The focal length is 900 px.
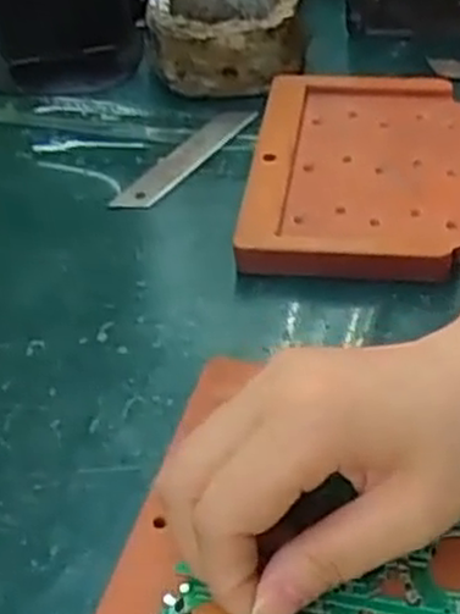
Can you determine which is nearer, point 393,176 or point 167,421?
point 167,421

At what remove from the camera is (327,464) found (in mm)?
240

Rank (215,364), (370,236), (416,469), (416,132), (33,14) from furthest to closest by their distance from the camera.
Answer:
(33,14)
(416,132)
(370,236)
(215,364)
(416,469)

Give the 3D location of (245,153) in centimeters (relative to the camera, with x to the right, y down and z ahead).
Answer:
(0.9, -7.6, 45.8)

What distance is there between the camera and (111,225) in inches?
16.81

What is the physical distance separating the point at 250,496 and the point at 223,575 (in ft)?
0.080

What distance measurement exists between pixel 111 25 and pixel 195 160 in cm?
11.0

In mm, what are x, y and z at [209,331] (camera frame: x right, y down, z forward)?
(-8, 11, 377)

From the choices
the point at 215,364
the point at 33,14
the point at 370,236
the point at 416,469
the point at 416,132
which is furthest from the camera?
the point at 33,14

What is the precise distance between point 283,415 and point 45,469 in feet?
0.400

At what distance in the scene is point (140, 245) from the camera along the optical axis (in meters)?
0.415

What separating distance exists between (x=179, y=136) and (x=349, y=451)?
27.2 centimetres

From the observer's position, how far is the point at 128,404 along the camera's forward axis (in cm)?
35.0

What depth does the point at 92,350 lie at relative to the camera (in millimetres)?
373

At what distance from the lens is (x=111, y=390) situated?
356 millimetres

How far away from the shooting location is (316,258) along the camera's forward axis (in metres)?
0.384

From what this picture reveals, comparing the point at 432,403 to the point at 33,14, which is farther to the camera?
the point at 33,14

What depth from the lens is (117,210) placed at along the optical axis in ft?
1.420

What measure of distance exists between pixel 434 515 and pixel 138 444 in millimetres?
128

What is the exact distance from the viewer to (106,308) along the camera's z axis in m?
0.388

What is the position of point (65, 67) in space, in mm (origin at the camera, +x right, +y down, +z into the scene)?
(-88, -129, 517)

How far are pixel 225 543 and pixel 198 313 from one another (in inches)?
6.28

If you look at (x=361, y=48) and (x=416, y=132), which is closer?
(x=416, y=132)
